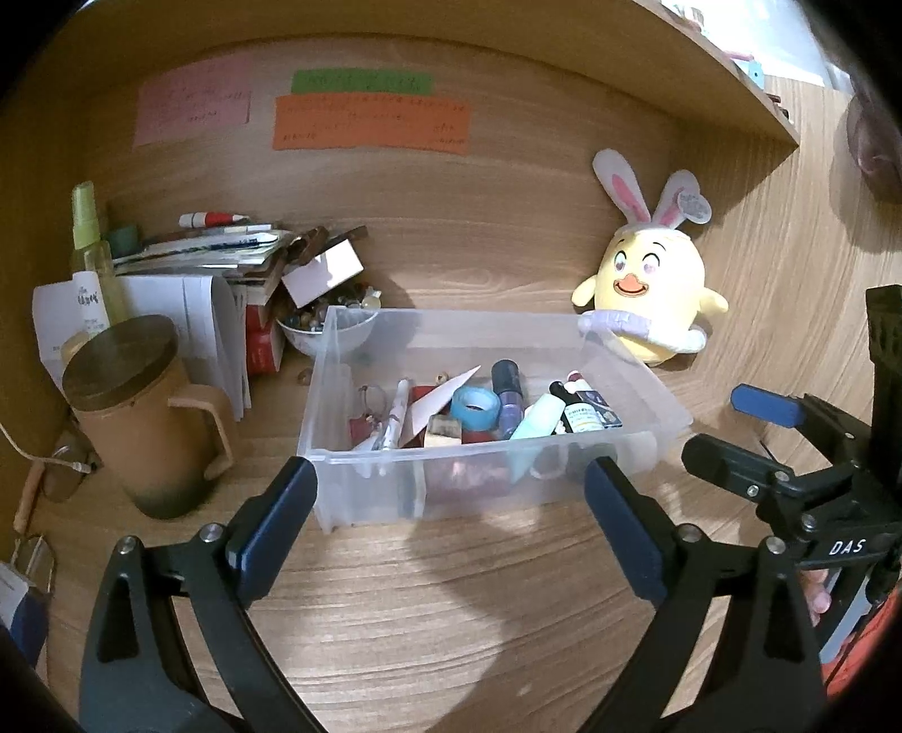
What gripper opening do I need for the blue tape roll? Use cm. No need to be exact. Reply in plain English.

roughly 4 centimetres

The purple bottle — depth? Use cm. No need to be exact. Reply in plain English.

I'd say 31 centimetres.

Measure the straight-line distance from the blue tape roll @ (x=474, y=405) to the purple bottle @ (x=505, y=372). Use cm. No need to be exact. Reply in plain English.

Roughly 5 centimetres.

